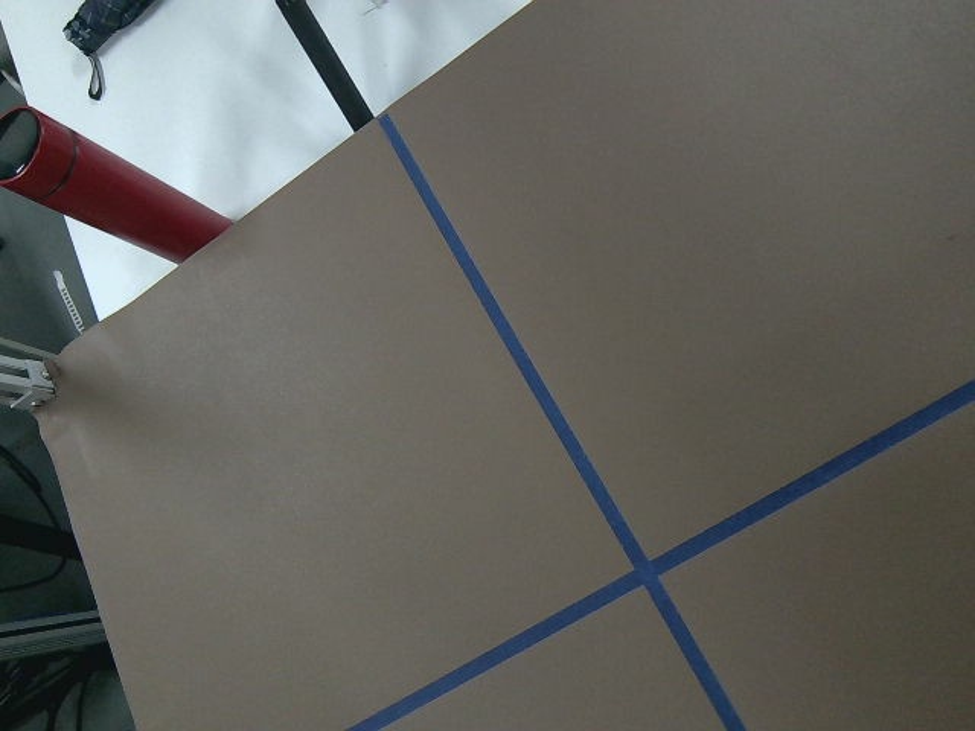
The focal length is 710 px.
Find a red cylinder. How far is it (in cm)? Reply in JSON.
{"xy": [58, 168], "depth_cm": 52.8}
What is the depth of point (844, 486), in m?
0.413
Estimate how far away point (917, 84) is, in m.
0.441
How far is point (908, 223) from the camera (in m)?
0.428
